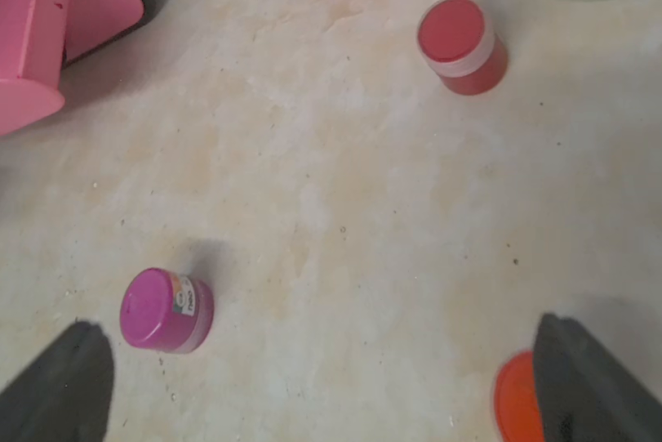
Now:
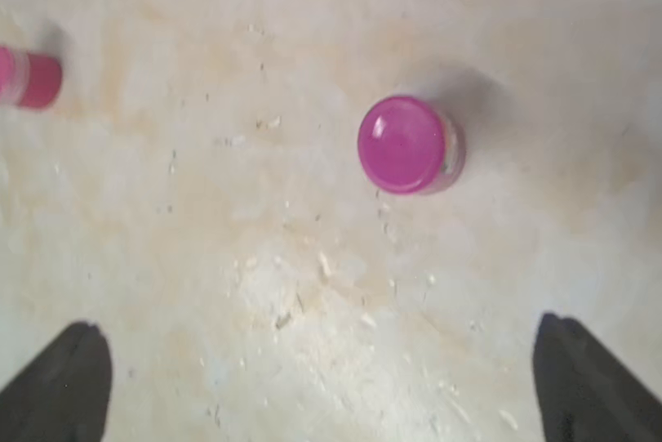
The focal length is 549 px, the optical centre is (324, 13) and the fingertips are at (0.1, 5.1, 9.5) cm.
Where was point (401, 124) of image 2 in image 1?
[144, 288]
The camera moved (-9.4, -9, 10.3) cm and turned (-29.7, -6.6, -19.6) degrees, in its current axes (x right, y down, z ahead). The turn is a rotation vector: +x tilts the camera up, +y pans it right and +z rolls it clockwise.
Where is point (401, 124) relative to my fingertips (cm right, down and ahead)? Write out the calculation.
Match in image 1: (144, 288)
Lens distortion: small
Without the rotation = (144, 288) rotated by (29.7, 6.6, 19.6) degrees = (197, -71)
Parallax in x = 197 - 401 = -204 px
Pixels from centre = 197 - 324 = -127 px
Depth = (focal length × move right - pixels from centre × move ahead) / parallax = (549 × (-9.4) - (-127) × 10.3) / (-204) = (-5160.6 - (-1308.1)) / (-204) = -3852.5 / (-204) = 18.9 cm
Right of the camera ≈ 2.7 cm
Down from the camera ≈ 3.5 cm
From the fingertips = (right, down, depth) - fingertips = (2.7, 3.5, 18.9) - (0.1, 5.1, 9.5) = (2.6, -1.6, 9.4) cm
Between the fingers? no
